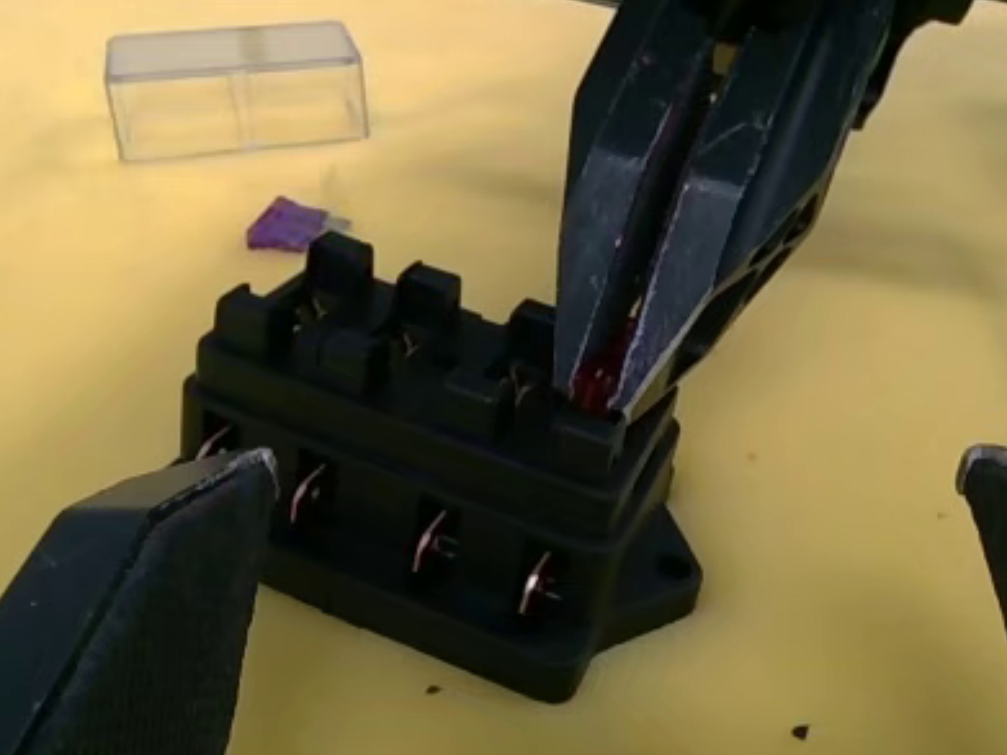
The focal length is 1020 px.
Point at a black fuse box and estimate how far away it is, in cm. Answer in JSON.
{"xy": [477, 521], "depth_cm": 12.6}
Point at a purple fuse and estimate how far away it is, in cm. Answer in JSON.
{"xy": [287, 225], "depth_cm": 22.7}
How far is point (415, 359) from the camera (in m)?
0.134
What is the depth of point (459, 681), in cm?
12.7
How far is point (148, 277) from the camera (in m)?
0.217
